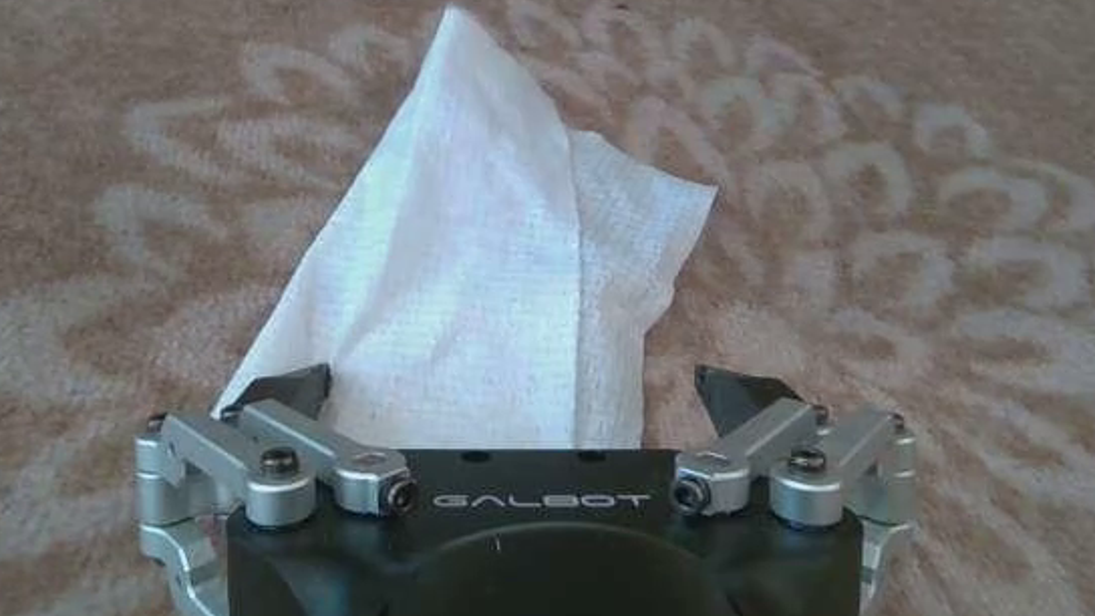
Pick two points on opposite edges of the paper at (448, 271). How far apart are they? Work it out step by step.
Actual span ≈ 10.8 cm
Opposite edges: (339, 207), (641, 384)
Span in pixels = √((641 − 339)² + (384 − 207)²) = 350 px
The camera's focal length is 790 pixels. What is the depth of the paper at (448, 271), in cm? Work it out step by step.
Distance from the camera = focal length × actual span ÷ span in pixels = 790 × 10.8 ÷ 350 = 24.4 cm
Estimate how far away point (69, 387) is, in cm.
20.0
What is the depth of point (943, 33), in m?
0.463
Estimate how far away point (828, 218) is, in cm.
31.0
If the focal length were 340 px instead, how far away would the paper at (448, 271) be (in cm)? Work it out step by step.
Distance from the camera = focal length × actual span ÷ span in pixels = 340 × 10.8 ÷ 350 = 10.5 cm
